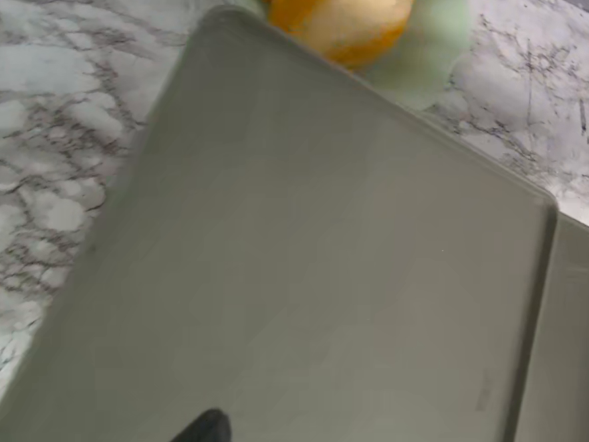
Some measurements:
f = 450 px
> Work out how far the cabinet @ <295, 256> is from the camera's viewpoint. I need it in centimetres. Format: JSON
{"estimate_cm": 19.2}
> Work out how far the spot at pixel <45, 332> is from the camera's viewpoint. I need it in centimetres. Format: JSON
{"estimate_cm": 17.1}
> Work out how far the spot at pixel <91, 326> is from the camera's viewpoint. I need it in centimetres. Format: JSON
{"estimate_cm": 17.5}
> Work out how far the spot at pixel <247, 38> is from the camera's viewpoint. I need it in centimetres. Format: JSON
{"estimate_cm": 18.8}
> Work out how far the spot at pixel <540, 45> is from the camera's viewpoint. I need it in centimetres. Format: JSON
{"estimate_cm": 48.3}
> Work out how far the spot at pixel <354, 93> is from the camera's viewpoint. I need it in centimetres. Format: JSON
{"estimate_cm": 19.8}
